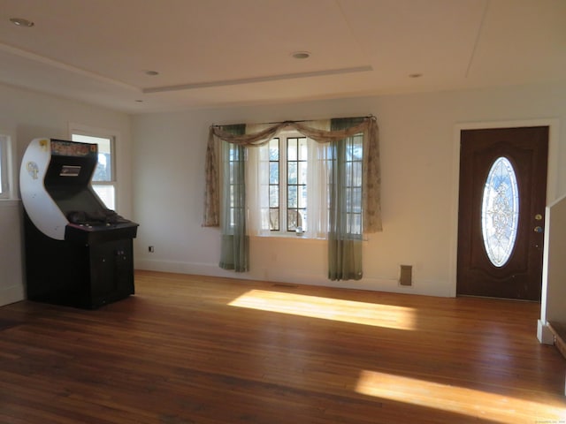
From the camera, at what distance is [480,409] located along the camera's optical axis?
7.79 feet

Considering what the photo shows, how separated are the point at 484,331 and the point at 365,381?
1.63 m

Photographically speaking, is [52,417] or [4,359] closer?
[52,417]

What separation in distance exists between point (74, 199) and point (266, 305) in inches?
103

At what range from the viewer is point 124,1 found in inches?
95.3

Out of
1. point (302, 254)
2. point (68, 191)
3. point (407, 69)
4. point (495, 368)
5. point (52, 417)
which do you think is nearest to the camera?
point (52, 417)

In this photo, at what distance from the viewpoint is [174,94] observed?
4.84m

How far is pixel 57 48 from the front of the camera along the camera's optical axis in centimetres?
327

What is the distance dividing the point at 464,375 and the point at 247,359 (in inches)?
64.7

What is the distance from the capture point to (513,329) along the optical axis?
370 cm

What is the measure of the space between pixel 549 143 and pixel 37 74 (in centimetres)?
563

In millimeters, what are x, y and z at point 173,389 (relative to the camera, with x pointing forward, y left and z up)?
(2615, 749, -1215)

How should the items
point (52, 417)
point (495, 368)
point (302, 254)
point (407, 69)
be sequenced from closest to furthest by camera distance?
point (52, 417) < point (495, 368) < point (407, 69) < point (302, 254)

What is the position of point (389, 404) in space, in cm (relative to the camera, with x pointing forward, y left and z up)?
(243, -68, -122)

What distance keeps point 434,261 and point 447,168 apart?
46.1 inches

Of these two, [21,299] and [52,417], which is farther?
[21,299]

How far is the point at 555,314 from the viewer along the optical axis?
334 centimetres

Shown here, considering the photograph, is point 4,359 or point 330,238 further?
point 330,238

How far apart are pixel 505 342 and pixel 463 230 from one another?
163cm

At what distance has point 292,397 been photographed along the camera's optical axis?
2504 millimetres

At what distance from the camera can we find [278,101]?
5.22 meters

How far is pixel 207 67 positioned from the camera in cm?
380

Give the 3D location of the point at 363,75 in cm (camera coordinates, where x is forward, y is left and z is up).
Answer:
(401, -85, 144)
